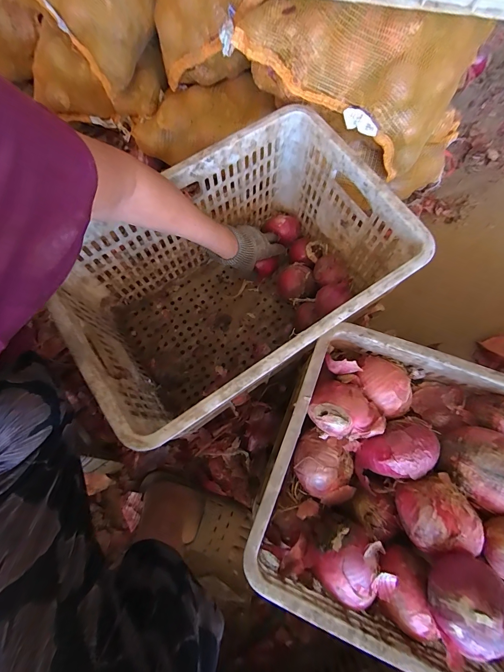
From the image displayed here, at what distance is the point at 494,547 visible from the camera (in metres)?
0.38

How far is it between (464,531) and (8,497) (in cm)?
48.8

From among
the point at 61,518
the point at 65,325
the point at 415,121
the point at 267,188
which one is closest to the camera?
the point at 61,518

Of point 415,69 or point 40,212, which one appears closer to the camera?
point 40,212

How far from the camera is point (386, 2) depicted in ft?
1.50

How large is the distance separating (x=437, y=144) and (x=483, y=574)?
772 mm

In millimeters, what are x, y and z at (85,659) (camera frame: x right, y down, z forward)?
(-124, 241, 234)

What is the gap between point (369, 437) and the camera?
17.70 inches

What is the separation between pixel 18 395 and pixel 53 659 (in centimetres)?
20.9

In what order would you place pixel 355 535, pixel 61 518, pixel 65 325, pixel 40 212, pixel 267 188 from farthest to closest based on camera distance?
pixel 267 188 → pixel 65 325 → pixel 355 535 → pixel 61 518 → pixel 40 212

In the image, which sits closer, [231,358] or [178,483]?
[178,483]

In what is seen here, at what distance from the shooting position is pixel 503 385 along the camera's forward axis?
43.3 cm

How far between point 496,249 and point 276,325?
60.9cm

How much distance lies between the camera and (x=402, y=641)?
1.226 feet

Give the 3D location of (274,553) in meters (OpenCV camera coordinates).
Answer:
(0.032, 0.309, 0.445)

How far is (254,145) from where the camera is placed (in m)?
0.55

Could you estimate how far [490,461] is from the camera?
1.303ft

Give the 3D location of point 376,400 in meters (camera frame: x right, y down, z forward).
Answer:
(0.181, 0.094, 0.456)

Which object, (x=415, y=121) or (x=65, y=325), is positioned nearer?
(x=65, y=325)

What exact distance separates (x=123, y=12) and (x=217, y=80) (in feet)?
0.69

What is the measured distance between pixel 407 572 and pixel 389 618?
6.4 cm

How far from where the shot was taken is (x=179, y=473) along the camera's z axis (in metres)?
0.65

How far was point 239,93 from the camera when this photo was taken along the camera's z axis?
724 millimetres
